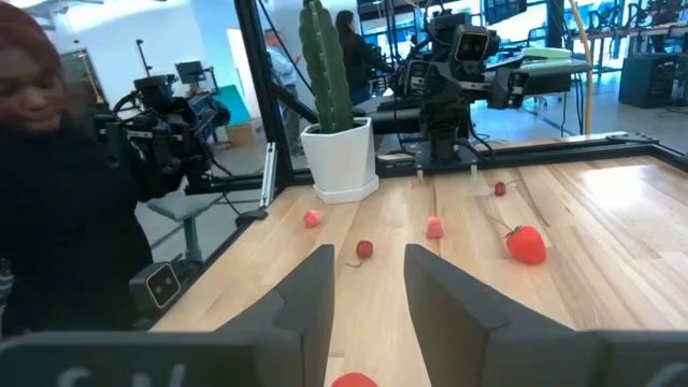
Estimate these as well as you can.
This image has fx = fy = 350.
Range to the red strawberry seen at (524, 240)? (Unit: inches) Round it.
It's about 16 in away.
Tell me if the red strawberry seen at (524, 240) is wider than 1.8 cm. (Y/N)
Y
